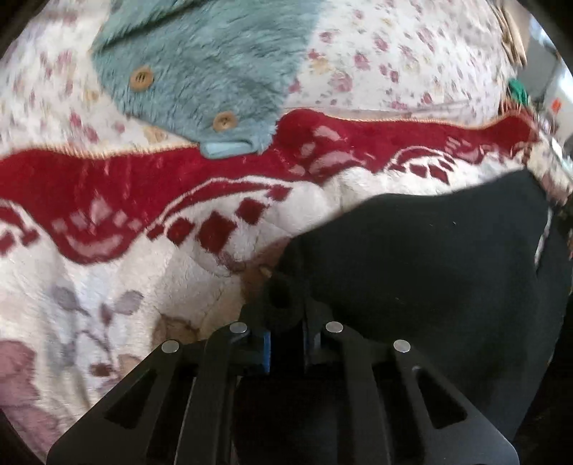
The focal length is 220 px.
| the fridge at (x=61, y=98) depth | not visible |
| teal fuzzy garment pixel | (x=201, y=61) |
